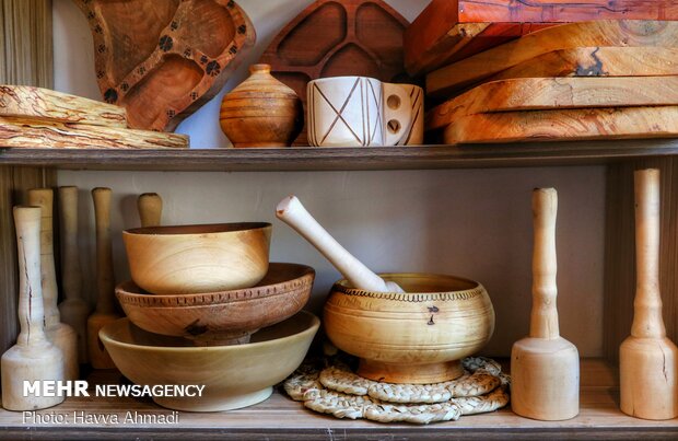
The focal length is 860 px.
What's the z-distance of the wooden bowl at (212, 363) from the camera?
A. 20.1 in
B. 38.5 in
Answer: B
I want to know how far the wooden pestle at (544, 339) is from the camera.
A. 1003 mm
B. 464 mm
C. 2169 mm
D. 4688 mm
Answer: A
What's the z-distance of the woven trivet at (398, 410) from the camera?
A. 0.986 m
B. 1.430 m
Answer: A
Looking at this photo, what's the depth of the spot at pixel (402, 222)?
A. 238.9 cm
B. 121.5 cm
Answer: B
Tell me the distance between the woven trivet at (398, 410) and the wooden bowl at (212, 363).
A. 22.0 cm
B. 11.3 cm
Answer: A
